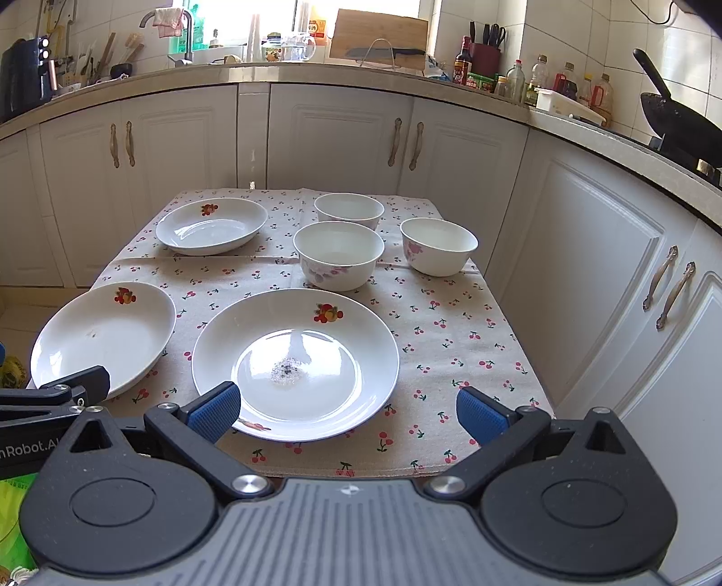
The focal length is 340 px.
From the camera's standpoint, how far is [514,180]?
92.8 centimetres

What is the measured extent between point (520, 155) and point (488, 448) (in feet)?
3.525

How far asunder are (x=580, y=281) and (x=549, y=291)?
0.409ft

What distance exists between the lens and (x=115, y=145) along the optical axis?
0.741 metres

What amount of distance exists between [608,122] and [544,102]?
0.425 metres

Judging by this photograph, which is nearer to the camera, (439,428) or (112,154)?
(439,428)

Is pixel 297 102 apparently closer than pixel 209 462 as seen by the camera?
No

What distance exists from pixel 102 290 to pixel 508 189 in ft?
3.554

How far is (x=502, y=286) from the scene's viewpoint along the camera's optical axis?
1.048 metres

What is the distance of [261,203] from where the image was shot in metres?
0.621

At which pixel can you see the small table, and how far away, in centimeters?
(456, 356), 34.2 centimeters

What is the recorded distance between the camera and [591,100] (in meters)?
0.849

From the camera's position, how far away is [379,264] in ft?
1.555

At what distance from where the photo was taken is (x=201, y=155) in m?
0.818

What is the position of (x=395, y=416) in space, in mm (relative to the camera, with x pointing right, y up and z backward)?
(39, -92, -280)

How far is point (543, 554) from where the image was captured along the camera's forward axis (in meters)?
0.034

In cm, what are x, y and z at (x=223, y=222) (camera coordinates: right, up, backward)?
(-21.9, 15.1, -53.7)

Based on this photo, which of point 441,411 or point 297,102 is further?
point 297,102
